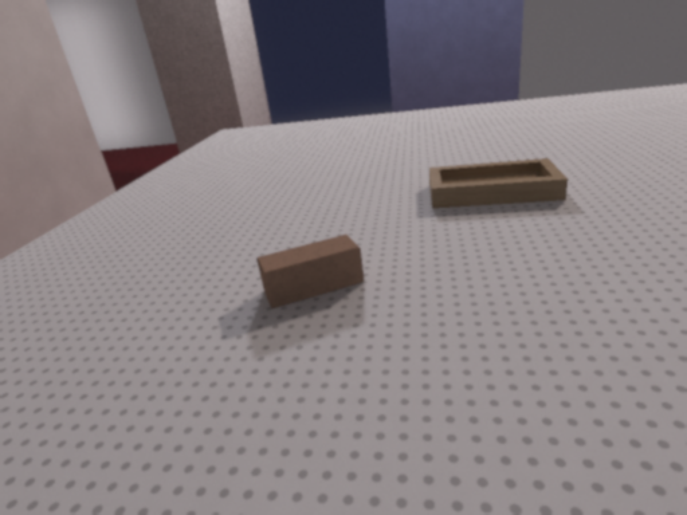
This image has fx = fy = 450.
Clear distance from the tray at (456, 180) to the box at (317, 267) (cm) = 10.1 centimetres
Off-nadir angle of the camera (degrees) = 63°
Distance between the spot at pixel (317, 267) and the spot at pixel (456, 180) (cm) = 17.8 centimetres
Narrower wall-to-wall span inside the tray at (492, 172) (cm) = 3.7 centimetres
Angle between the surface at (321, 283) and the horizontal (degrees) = 90°
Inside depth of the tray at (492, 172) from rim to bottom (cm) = 0.8 centimetres
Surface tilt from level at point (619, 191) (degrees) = 0°
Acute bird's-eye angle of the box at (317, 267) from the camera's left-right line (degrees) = 20°
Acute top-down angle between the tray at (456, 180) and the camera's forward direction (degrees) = 79°
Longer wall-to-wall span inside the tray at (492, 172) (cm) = 7.9 centimetres
